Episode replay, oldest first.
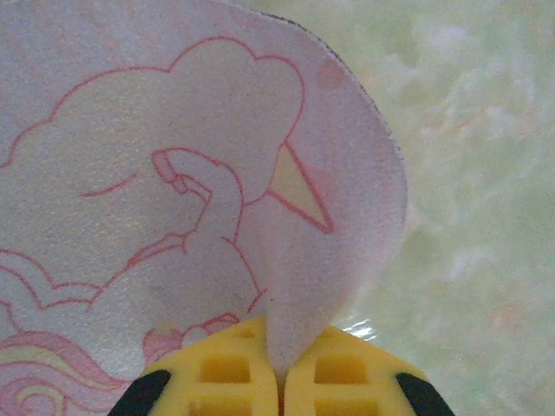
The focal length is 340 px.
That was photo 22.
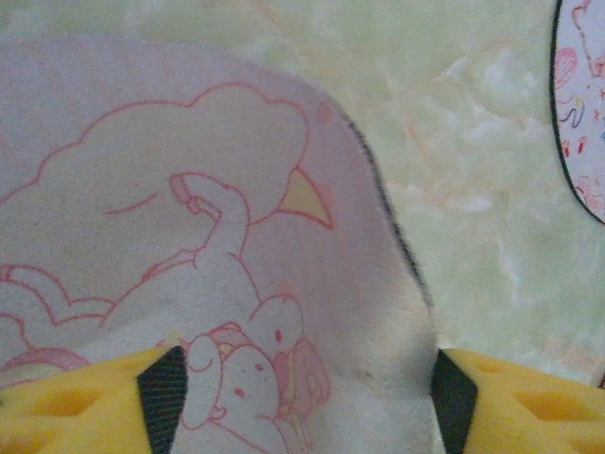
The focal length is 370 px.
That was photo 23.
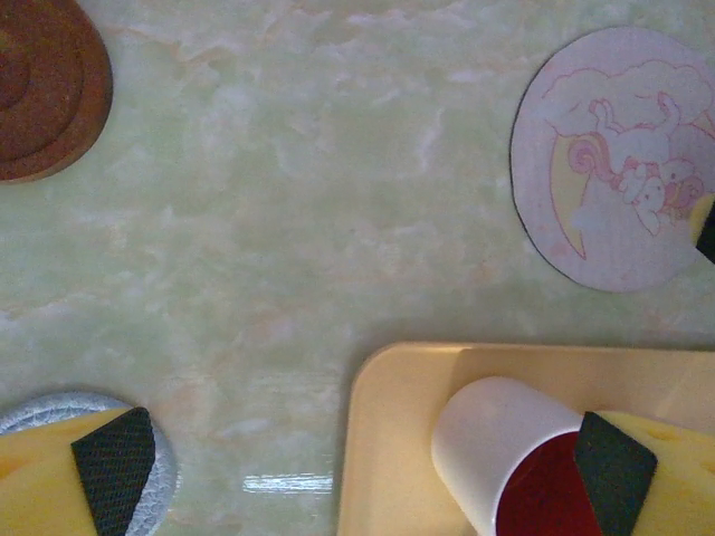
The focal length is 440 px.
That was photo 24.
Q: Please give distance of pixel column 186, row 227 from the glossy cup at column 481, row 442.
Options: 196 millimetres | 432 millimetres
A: 196 millimetres
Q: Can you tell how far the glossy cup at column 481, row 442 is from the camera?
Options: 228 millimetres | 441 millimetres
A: 228 millimetres
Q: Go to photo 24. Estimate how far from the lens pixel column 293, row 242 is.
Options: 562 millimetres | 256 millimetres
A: 256 millimetres
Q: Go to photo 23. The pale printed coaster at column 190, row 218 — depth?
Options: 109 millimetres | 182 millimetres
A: 109 millimetres
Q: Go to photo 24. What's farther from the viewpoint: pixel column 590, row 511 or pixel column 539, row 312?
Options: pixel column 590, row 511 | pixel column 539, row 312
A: pixel column 539, row 312
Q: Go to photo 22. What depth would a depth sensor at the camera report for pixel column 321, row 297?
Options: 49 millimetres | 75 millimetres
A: 75 millimetres
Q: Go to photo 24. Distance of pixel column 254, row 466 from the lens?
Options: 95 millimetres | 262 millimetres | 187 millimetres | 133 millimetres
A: 262 millimetres
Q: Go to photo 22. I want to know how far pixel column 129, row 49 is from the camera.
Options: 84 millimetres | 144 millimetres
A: 84 millimetres
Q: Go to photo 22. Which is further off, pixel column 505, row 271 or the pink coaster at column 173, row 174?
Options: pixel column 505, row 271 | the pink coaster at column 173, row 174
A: pixel column 505, row 271
